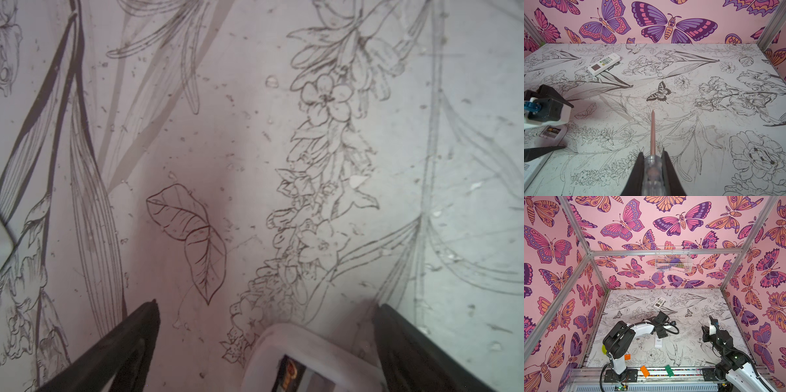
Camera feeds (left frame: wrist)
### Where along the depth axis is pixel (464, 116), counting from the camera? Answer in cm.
About 8.3 centimeters.

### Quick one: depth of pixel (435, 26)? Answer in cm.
Estimated at 8.3 centimeters.

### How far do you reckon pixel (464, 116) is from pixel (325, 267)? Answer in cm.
Best guess: 7.9 centimeters.

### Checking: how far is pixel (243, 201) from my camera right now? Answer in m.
It's roughly 0.113 meters from the lens.

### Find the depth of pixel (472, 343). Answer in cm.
Estimated at 8.7 centimeters.

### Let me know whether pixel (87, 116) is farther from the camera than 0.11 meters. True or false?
true

